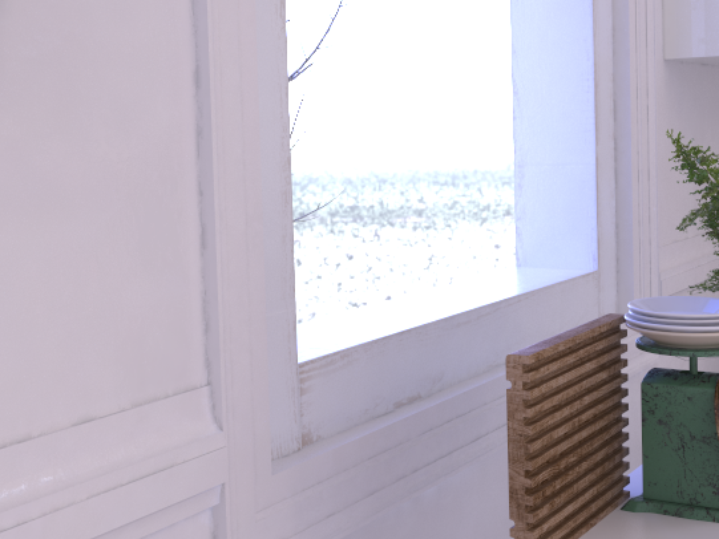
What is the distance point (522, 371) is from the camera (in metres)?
1.25

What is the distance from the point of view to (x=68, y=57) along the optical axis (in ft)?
3.63

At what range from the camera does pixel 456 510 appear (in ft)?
5.89

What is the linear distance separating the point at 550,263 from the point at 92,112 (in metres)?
1.43

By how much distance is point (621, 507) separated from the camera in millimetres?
1473

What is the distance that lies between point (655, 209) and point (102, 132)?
1.59 m

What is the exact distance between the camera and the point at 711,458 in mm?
1422

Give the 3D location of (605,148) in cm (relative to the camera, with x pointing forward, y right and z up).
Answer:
(236, 50, 25)

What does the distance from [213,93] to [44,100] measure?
218 mm

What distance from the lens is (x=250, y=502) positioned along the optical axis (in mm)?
1360

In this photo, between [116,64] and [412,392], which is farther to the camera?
[412,392]

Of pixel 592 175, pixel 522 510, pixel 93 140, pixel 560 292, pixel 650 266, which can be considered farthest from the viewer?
pixel 650 266

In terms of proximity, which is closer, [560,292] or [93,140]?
[93,140]

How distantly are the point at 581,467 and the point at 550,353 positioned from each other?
0.17 metres

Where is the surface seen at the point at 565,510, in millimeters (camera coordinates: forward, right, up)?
(1341, 233, -271)

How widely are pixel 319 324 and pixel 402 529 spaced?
329 mm

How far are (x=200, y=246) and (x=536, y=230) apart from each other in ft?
4.12

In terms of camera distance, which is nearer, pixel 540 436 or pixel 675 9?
pixel 540 436

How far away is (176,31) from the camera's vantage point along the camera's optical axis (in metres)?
1.23

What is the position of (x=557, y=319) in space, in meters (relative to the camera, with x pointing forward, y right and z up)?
(2.18, 0.37, -0.09)

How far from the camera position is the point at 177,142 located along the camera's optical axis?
1.24m

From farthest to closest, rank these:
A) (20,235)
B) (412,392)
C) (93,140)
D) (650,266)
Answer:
1. (650,266)
2. (412,392)
3. (93,140)
4. (20,235)

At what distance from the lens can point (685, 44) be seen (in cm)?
251
